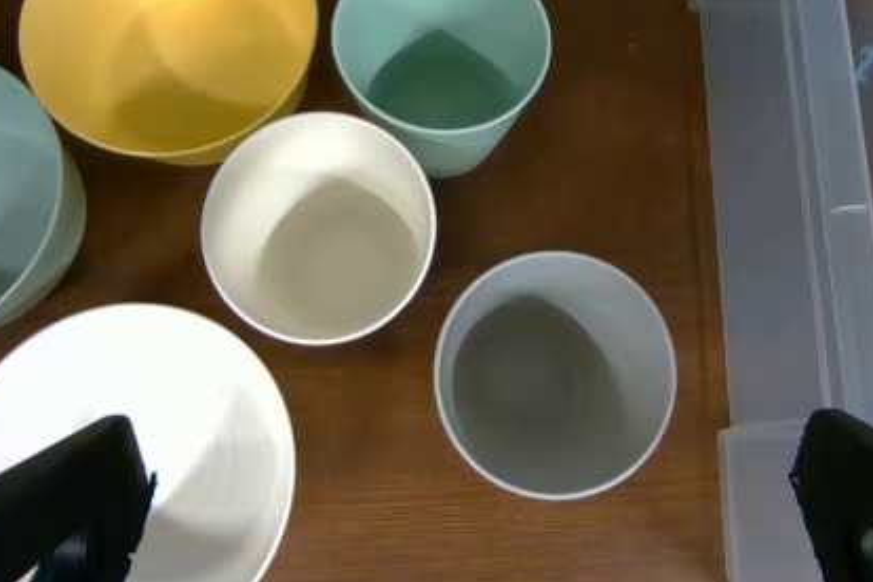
**If this photo were turned upside down, would the grey cup located at x=555, y=374 show up to the right or left of the white cup located at x=319, y=228?**
left

**Measuring sideways from the yellow bowl located at x=171, y=28, which edge of the frame, left or right, could a ruler reach only in the longest distance?**
right

**Which horizontal direction in the image must a gripper holding the white cup located at x=319, y=228 go to deliver it to the grey cup located at x=555, y=374, right or left?**
right

